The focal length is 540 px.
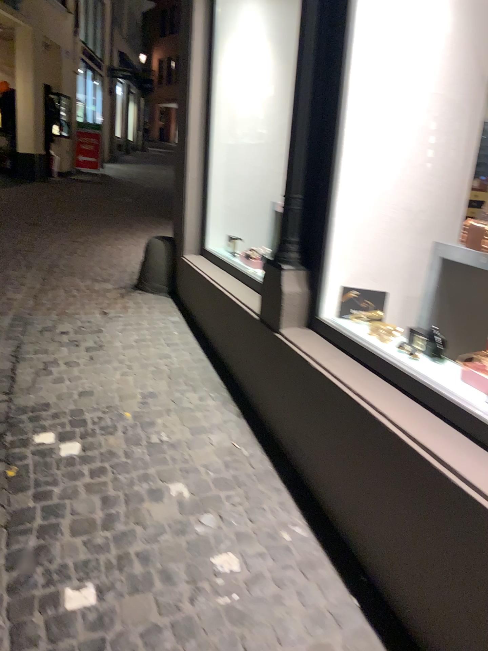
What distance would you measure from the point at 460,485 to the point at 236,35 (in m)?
3.64

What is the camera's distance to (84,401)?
280 cm

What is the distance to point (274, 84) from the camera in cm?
414

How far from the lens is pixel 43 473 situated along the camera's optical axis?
2.19 meters

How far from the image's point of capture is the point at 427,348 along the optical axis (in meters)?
2.59

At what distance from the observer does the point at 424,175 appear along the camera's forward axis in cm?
246

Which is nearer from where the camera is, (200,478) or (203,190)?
(200,478)

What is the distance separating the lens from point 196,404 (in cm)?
286

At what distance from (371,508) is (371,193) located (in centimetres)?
136

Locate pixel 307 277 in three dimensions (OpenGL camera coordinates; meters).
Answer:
(0.30, 0.19, -2.50)

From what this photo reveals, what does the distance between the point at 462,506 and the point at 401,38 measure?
1916 mm

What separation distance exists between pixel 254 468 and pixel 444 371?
2.97 feet

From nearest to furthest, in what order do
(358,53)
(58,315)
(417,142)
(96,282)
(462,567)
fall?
(462,567) → (358,53) → (417,142) → (58,315) → (96,282)

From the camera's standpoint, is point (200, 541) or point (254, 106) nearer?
point (200, 541)

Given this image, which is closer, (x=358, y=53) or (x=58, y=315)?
(x=358, y=53)

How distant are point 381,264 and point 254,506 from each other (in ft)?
4.07

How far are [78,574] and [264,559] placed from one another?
0.61 meters

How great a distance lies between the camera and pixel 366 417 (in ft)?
5.94

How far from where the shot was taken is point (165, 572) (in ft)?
5.72

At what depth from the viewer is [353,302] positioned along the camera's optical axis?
2482mm

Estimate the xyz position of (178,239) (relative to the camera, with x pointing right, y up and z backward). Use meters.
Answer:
(-0.54, 0.65, -4.43)

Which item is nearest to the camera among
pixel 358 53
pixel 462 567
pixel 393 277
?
pixel 462 567

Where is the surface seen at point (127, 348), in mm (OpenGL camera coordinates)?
(-752, -195, -3496)
